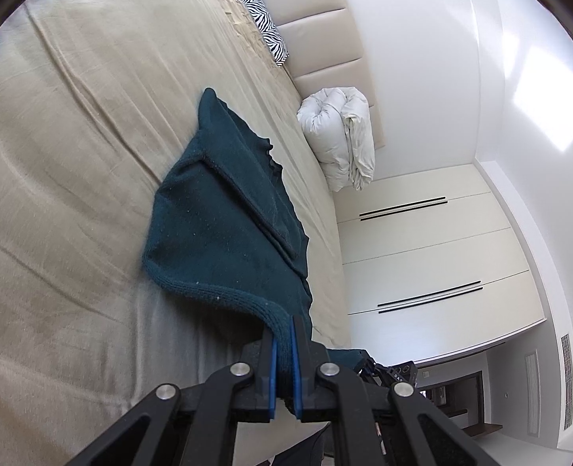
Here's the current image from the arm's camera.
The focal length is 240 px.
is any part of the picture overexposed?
yes, the upper right area is blown out to plain white by bright light.
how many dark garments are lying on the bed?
there's just one.
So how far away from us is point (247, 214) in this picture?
The camera's distance to point (247, 214) comes out to 389 mm.
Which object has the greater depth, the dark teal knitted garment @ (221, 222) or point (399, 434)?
Depth comparison of the dark teal knitted garment @ (221, 222) and point (399, 434): the farther is the dark teal knitted garment @ (221, 222).
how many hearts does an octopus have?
an octopus has three hearts.
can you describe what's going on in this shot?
a fisheye view looks down on a bed with a beige sheet, where a dark teal garment is laid out in front of a black and blue gripper. a bundled white item sits near the padded headboard. white drawers and a doorway are off to the right.
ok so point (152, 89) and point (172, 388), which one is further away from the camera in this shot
As for point (152, 89) and point (172, 388), the farther away is point (152, 89).
